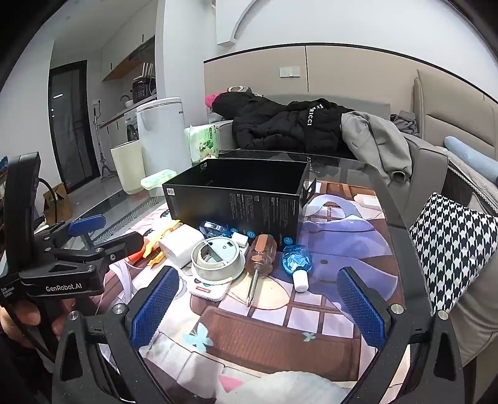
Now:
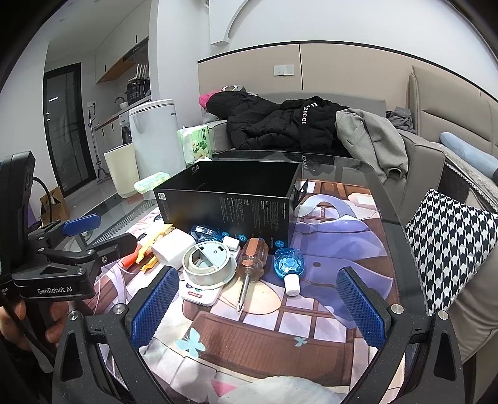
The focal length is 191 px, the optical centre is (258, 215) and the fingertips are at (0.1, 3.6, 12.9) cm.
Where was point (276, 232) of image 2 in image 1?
[285, 229]
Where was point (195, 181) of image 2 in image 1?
[202, 178]
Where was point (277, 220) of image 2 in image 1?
[286, 217]
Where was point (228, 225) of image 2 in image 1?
[238, 221]
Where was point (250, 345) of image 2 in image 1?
[258, 340]
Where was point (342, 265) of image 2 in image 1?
[344, 264]
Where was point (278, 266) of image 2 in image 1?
[286, 262]
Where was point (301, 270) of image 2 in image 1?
[309, 267]
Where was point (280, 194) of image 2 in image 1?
[290, 191]
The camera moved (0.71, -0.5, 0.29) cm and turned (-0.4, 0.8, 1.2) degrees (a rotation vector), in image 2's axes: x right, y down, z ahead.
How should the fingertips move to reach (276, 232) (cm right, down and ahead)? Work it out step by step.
Same point in image 1: (285, 229)
Lens distortion: small
With the camera's turn undone = (285, 229) rotated by (0.4, -0.8, -1.2) degrees = (283, 227)
Disparity in x = 283 − 276 = 7 px, too small to triangulate
Estimated depth ≈ 19.8 cm
Right of the camera = (x − centre x) × depth / focal length = (276 − 258) × 19.8 / 191 = 1.9 cm
Down from the camera = (y − centre y) × depth / focal length = (232 − 215) × 19.8 / 191 = 1.8 cm
From the fingertips = (right, down, depth) − fingertips = (1.9, 1.8, 19.8) − (0.1, 3.6, 12.9) = (1.8, -1.8, 6.9) cm
Is that point where the fingertips would close? no
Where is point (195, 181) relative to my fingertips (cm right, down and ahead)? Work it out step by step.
Same point in image 1: (202, 178)
Lens distortion: small
With the camera's turn undone = (202, 178) rotated by (0.4, -0.8, -1.2) degrees = (198, 178)
Disparity in x = 198 − 195 = 3 px, too small to triangulate
Estimated depth ≈ 31.1 cm
Right of the camera ≈ -10.7 cm
Down from the camera ≈ -5.9 cm
From the fingertips = (right, down, depth) − fingertips = (-10.7, -5.9, 31.1) − (0.1, 3.6, 12.9) = (-10.8, -9.5, 18.2) cm
Is that point where the fingertips would close? no
